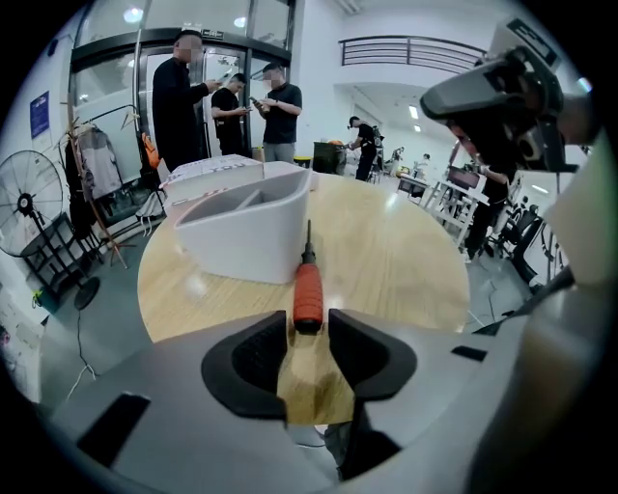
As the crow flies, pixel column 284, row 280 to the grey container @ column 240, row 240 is 5.3 centimetres.
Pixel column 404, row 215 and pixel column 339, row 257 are 20.7 centimetres apart.
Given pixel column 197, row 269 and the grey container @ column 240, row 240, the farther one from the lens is pixel column 197, row 269.
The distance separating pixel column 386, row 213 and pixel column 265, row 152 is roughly 171.0 centimetres.
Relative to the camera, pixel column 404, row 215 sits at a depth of 26.6 centimetres.
